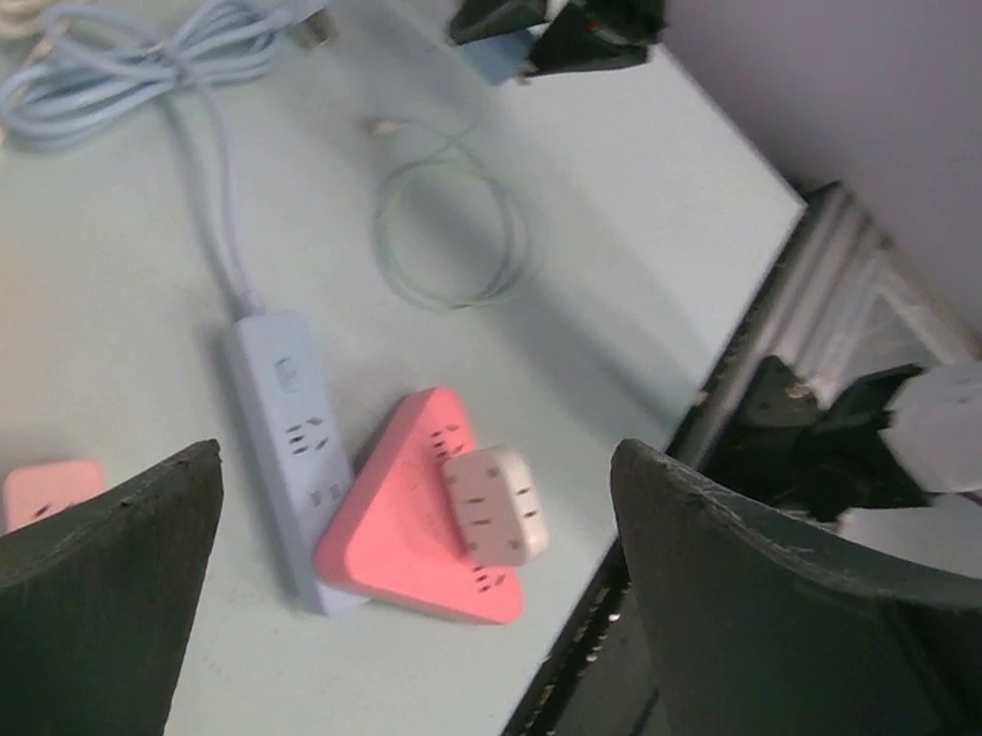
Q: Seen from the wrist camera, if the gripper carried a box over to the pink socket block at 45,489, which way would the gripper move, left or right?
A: left
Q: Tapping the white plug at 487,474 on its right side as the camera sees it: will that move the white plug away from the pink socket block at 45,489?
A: no
